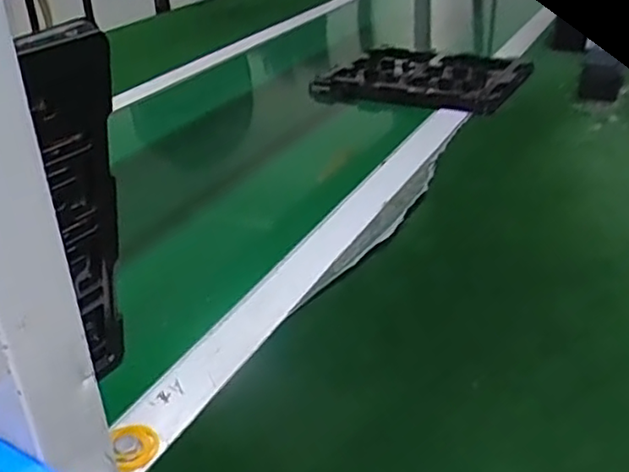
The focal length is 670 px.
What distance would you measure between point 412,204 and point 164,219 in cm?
59.7

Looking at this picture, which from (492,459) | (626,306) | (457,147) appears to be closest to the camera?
(492,459)

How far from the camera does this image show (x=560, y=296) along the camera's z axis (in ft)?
1.69

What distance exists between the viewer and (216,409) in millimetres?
424

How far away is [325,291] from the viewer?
0.53 meters

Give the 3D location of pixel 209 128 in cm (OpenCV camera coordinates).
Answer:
(-16.6, -17.0, 105.3)

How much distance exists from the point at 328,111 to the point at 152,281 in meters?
0.44

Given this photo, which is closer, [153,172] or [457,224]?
[457,224]

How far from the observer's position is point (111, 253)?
410 millimetres

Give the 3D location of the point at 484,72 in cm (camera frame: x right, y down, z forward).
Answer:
(23.8, -22.9, 93.5)

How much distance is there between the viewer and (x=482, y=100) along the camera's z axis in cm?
84.5

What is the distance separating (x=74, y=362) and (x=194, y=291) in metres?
0.81

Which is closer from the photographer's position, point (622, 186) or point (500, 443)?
point (500, 443)

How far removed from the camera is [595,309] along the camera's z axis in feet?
1.60

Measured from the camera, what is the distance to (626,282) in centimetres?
46.9

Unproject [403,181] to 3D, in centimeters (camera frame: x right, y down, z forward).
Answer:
(9.2, -5.6, 68.8)

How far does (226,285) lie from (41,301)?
814mm

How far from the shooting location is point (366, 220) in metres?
0.62

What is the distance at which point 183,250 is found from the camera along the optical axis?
44.14 inches

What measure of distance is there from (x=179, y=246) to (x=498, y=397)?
31.08 inches

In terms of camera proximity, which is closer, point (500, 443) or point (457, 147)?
point (500, 443)

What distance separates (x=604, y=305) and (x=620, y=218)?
0.20 m

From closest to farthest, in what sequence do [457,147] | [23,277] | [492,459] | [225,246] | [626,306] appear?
[23,277]
[492,459]
[626,306]
[457,147]
[225,246]
